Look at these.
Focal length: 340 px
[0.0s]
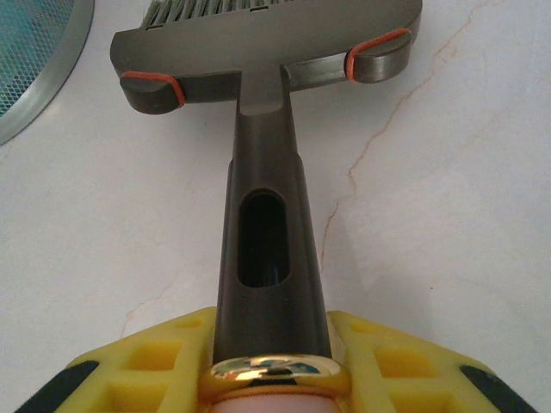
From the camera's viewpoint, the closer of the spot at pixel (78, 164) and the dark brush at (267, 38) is the dark brush at (267, 38).
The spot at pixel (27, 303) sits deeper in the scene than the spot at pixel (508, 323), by 0.08 meters.
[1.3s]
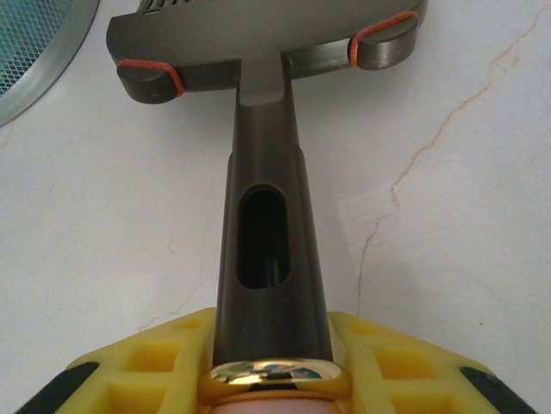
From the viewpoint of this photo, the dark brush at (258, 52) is 0.13 meters away.
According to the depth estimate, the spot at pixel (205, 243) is 0.17 meters from the camera.
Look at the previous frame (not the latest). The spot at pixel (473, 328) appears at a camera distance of 0.13 meters.
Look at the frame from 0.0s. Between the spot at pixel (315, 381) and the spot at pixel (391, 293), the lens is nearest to the spot at pixel (315, 381).
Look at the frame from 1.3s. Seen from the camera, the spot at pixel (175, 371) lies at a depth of 0.06 meters.
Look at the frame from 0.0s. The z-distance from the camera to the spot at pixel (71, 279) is 0.20 meters.
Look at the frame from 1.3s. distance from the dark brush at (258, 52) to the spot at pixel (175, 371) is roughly 0.12 meters
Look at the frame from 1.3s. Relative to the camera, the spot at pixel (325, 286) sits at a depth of 0.15 meters.
